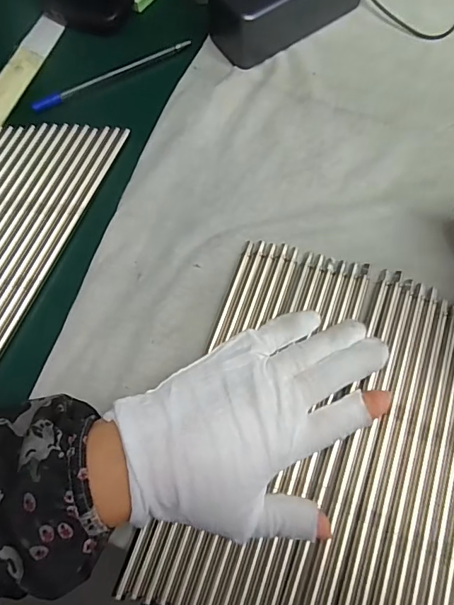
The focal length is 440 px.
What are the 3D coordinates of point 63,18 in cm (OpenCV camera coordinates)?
(-14.4, -25.1, 38.2)

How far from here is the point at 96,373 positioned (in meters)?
0.287

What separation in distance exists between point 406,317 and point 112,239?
20.8cm

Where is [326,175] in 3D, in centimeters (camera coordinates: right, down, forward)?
(7.4, -9.5, 32.9)

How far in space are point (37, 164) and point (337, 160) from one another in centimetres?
23.1

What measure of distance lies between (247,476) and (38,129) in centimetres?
30.0

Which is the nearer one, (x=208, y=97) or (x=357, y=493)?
(x=357, y=493)

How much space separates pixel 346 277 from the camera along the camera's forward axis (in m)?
0.301

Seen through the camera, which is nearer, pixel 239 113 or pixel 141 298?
pixel 141 298

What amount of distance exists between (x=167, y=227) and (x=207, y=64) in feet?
0.507

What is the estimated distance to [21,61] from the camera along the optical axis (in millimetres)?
374

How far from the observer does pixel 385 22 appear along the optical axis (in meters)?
0.379

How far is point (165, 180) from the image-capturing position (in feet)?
1.073

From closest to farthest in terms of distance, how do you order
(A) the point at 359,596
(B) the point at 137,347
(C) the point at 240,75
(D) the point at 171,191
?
1. (A) the point at 359,596
2. (B) the point at 137,347
3. (D) the point at 171,191
4. (C) the point at 240,75

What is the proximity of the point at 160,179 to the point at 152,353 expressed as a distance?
0.430 feet

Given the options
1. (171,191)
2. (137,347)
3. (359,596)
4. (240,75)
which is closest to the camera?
(359,596)

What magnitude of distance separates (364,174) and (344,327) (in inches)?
4.99

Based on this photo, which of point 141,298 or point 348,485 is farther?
point 141,298

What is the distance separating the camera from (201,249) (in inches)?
12.25

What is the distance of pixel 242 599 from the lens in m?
0.242

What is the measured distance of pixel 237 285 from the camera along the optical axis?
300 mm

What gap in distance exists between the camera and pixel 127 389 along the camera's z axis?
285 millimetres

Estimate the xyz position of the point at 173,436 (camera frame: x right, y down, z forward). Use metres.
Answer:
(-0.028, 0.069, 0.230)
